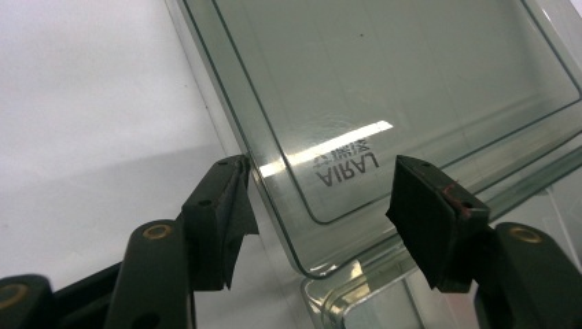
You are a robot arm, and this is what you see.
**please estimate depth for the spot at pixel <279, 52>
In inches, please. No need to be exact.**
5 inches.

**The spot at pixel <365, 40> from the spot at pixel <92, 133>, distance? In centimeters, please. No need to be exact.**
That's roughly 12 centimeters.

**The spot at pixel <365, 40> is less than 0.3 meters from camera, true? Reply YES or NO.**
YES

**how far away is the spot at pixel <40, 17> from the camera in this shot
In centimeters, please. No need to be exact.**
The camera is 10 centimeters from the spot at pixel <40, 17>.

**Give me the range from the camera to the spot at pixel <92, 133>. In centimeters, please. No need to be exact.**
10 centimeters, roughly.

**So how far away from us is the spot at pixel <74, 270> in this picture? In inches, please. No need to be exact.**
Roughly 4 inches.

